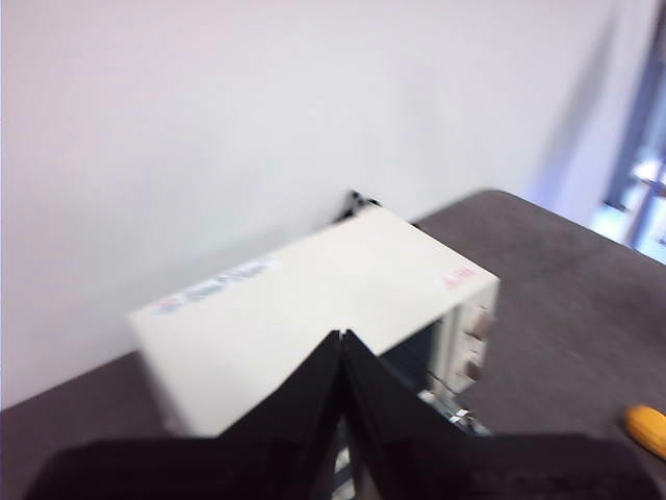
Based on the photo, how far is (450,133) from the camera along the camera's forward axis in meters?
0.98

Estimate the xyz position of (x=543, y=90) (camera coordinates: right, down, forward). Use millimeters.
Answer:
(477, -378, 1116)

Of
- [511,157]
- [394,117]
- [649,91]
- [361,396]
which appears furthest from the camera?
[649,91]

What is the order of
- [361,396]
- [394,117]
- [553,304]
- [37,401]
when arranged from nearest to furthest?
[361,396], [37,401], [553,304], [394,117]

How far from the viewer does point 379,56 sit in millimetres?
778

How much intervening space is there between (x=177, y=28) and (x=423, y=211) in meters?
0.63

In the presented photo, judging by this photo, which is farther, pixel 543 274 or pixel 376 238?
pixel 543 274

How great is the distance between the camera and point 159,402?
0.61 metres

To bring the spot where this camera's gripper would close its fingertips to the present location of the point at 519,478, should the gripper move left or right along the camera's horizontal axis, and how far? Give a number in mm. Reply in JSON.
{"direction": "right", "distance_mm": 18}

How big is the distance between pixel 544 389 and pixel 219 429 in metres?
0.48

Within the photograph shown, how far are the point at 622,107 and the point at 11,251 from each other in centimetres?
155.3

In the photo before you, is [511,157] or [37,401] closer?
[37,401]

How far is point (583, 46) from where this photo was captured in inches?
44.71

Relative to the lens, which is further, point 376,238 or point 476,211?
point 476,211

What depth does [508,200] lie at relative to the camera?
3.600 ft

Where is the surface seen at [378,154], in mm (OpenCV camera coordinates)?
(70, -179, 880)

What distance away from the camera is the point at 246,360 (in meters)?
0.45

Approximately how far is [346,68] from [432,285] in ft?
1.32

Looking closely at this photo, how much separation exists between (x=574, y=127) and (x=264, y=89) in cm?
96.9

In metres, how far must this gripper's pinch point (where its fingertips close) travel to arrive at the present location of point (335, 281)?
0.42

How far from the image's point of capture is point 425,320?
0.49 meters

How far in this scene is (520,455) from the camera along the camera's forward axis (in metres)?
0.05

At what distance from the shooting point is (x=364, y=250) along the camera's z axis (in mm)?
596

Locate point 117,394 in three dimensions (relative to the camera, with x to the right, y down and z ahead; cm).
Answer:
(-32.0, 20.5, 67.9)

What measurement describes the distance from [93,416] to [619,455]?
0.73 m

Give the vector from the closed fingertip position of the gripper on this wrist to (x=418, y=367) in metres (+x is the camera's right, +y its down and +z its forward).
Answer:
(0.095, 0.114, 0.460)

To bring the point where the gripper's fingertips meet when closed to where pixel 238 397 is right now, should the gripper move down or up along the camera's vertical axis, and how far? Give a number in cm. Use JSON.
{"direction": "down", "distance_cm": 10.0}
